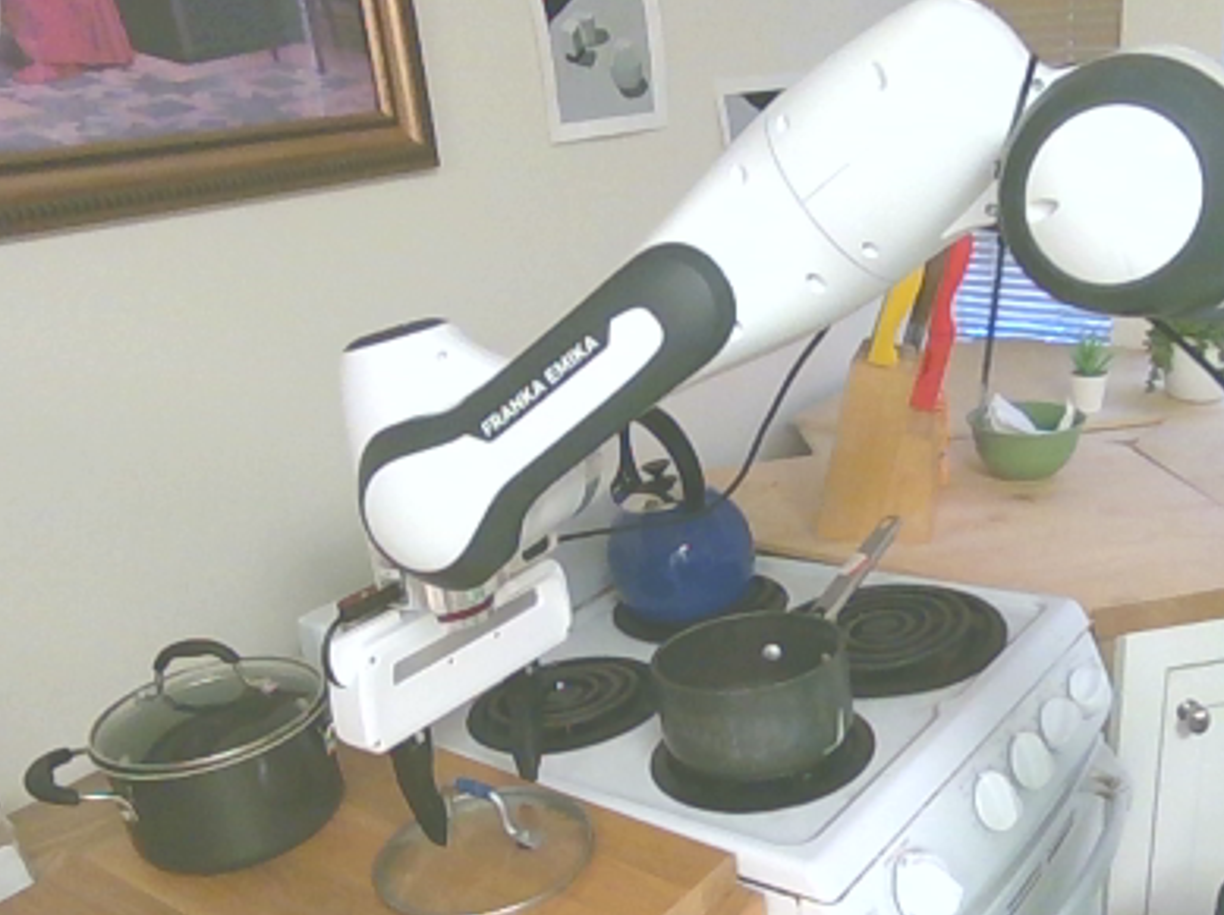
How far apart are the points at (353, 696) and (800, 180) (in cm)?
41.9
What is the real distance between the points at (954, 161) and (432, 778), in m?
0.529
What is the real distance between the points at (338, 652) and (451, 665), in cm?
8.5
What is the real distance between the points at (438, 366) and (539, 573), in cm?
18.5
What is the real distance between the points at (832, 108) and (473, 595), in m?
0.395
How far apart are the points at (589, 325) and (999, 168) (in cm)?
21.1
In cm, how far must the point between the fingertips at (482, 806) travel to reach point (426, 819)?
5.2
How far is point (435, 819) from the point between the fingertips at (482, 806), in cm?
5.5
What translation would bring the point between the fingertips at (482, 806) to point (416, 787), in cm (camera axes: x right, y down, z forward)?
-3.3, -2.3, -5.9
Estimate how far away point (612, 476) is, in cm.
79.7
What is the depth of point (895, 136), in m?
0.582
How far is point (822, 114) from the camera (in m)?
0.596
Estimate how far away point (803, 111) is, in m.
0.604
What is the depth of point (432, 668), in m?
0.838
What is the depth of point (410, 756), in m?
0.846
